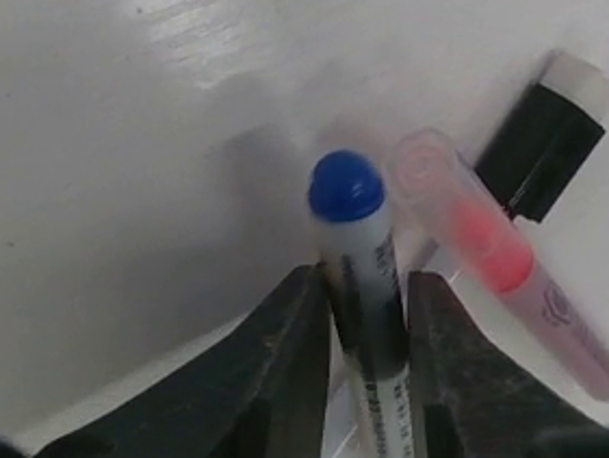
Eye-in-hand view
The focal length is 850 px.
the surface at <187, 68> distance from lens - 5.0 in
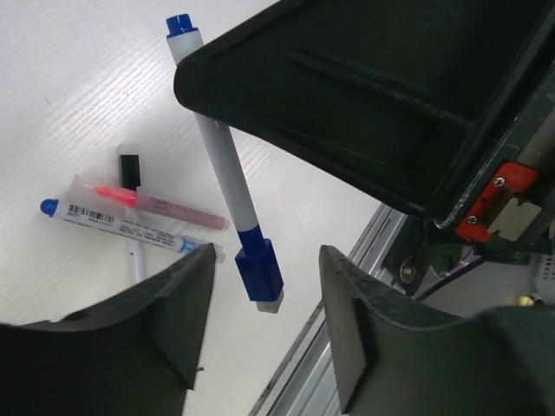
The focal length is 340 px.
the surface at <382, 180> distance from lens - 3.5 in
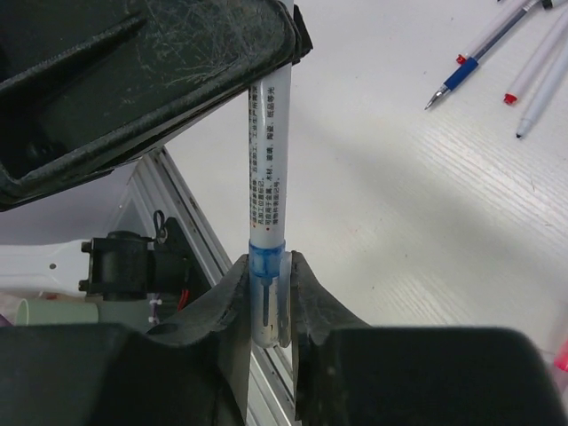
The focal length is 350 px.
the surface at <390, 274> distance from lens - 12.8 in
